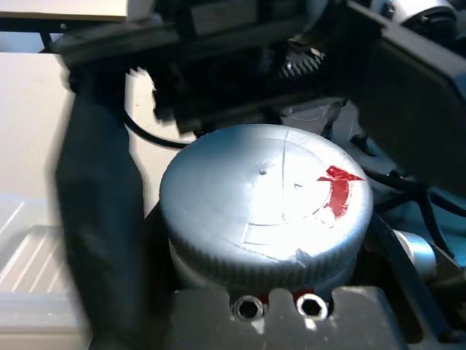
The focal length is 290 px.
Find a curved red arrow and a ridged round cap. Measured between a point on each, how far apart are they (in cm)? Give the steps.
Curved red arrow: pixel (338, 178), depth ~ 8.7 cm
Ridged round cap: pixel (266, 204), depth ~ 8.1 cm
Gap in the image plane ~ 2.4 cm
Depth gap = 8.7 - 8.1 = 0.6 cm
Straight-line distance = sqrt(gap in the image plane**2 + depth gap**2) = sqrt(2.4**2 + 0.6**2) = 2.5 cm
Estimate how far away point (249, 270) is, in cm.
7.1
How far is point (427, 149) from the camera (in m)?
0.080
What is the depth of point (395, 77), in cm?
8.6
